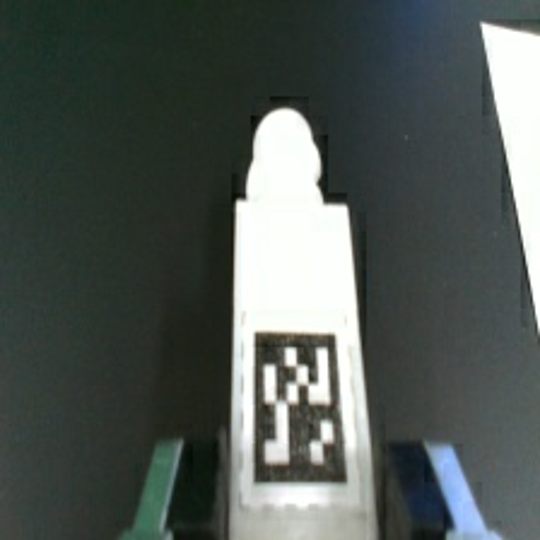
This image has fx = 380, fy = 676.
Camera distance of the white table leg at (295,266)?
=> about 100 mm
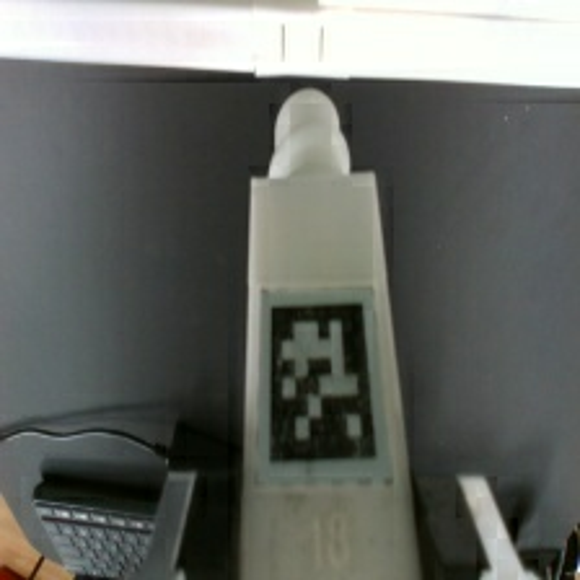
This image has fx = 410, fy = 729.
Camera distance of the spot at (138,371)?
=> about 389 mm
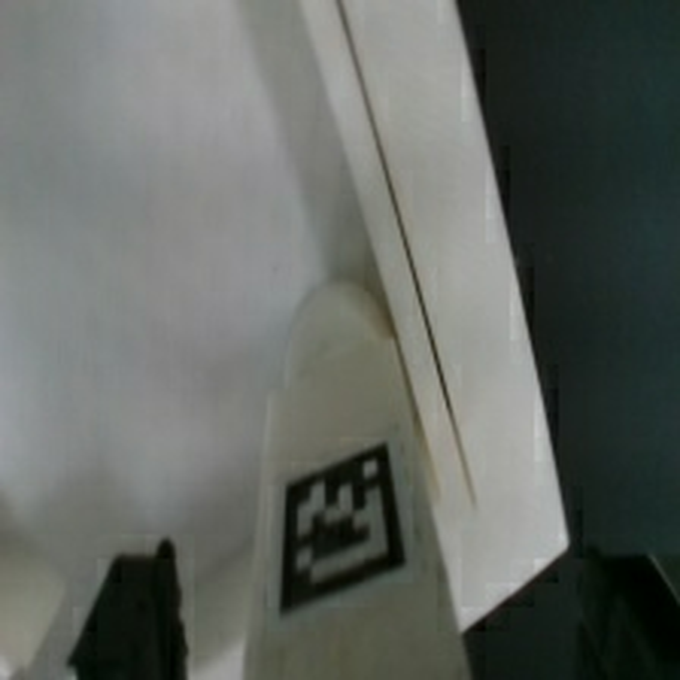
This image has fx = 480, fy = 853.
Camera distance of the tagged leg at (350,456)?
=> about 95 mm
